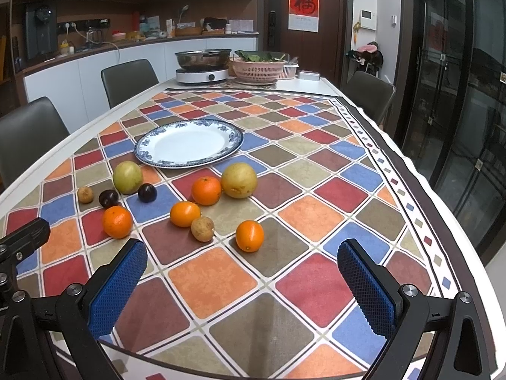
> bigger irl: the brown fruit located at (202, 229) or the yellow-green pear?
a) the yellow-green pear
b) the brown fruit
a
> Relative to the small orange located at (249, 235), where is the yellow-green pear located at (239, 180) along the camera's left/right, up/down and forward/back axes?
a) 1.1 cm to the left; 5.5 cm up; 6.1 cm forward
b) 1.1 cm to the left; 5.5 cm down; 6.1 cm forward
a
> Does moving the brown fruit located at (202, 229) to where the metal pan located at (203, 59) is mean moving it farther from the camera or closer to the camera?
a) closer
b) farther
b
> In image coordinates, must the metal pan located at (203, 59) move up or down to reach the brown fruit located at (202, 229)?
a) down
b) up
a
> With fingers that open to 2 cm, is the small orange located at (249, 235) narrow enough for the gripper to close around it?
a) Yes
b) No
b
